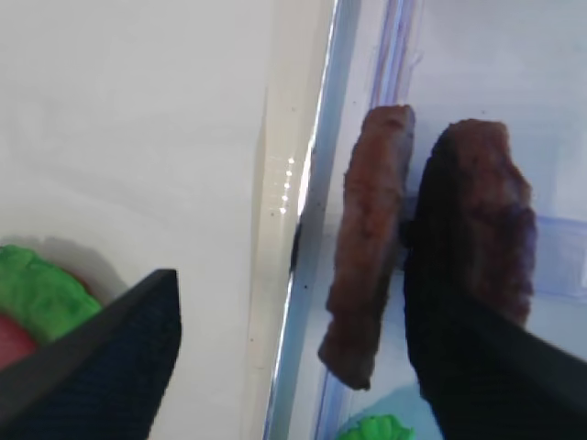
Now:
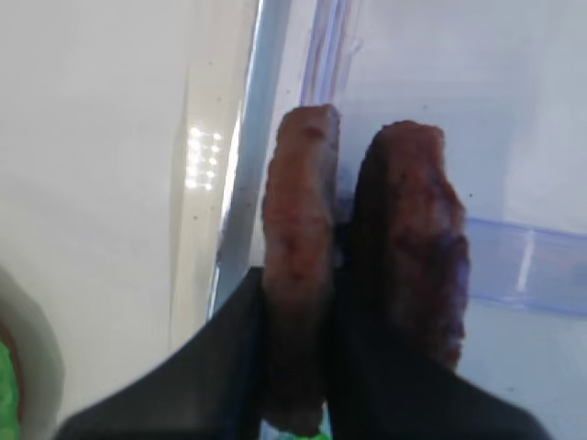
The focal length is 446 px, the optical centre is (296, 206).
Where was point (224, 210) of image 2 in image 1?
[300, 205]
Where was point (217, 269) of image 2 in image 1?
[293, 257]
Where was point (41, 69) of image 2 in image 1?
[145, 88]
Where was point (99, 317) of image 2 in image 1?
[188, 303]
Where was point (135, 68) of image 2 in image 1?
[223, 86]
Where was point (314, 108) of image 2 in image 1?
[389, 110]
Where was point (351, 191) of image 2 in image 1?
[415, 189]
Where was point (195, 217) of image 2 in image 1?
[272, 215]
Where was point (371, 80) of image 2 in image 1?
[431, 89]
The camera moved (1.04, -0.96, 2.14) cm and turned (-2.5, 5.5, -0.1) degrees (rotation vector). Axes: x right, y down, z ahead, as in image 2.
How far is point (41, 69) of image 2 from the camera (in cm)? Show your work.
Same point in image 1: (145, 88)
Lens distortion: small
Corrected for the turn = (145, 88) rotated by (2.5, -5.5, 0.1) degrees = (93, 62)
Disparity in x = 93 - 41 = 52 px
Pixels from centre = 93 - 296 = -203 px
Depth = (focal length × move right - pixels from centre × move ahead) / disparity = (446 × 1.04 - (-203) × 2.14) / 52 = (463.84 - (-434.42)) / 52 = 898.26 / 52 = 17.3 cm
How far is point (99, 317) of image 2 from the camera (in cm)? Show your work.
Same point in image 1: (188, 303)
Lens distortion: small
Corrected for the turn = (188, 303) rotated by (2.5, -5.5, 0.1) degrees = (142, 285)
Disparity in x = 142 - 99 = 43 px
Pixels from centre = 142 - 296 = -154 px
Depth = (focal length × move right - pixels from centre × move ahead) / disparity = (446 × 1.04 - (-154) × 2.14) / 43 = (463.84 - (-329.56)) / 43 = 793.4 / 43 = 18.5 cm
